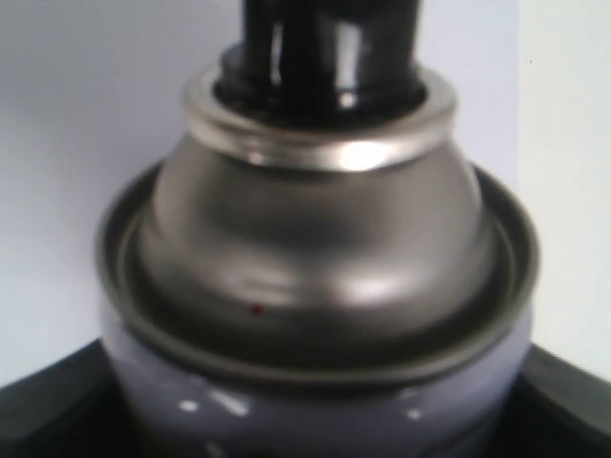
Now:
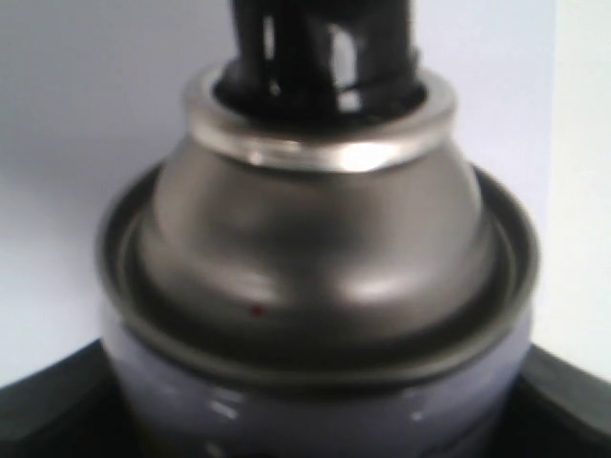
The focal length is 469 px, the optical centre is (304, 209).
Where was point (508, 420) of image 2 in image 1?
on the gripper
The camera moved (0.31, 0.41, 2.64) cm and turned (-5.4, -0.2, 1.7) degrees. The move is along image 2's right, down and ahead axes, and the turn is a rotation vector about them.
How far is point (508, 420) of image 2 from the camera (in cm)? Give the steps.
Same point in image 1: it moves with the camera, so can't triangulate
Depth ≈ 7.9 cm
